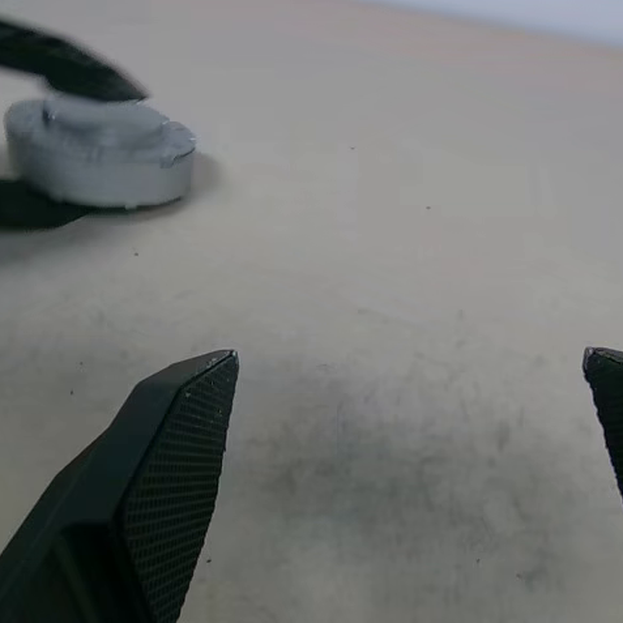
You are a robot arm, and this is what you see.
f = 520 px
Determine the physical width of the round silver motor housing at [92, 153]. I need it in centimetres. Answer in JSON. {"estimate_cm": 4.9}
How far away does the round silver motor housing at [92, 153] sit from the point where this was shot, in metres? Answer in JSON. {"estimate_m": 0.238}
